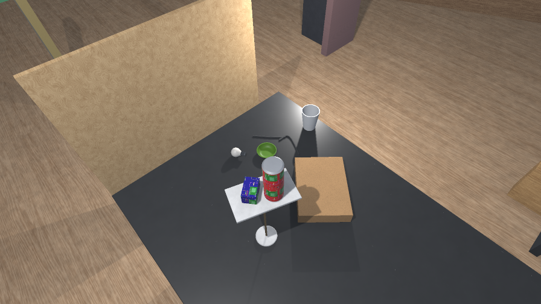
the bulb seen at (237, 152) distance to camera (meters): 1.24
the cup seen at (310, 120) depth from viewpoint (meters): 1.29
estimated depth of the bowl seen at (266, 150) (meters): 1.28
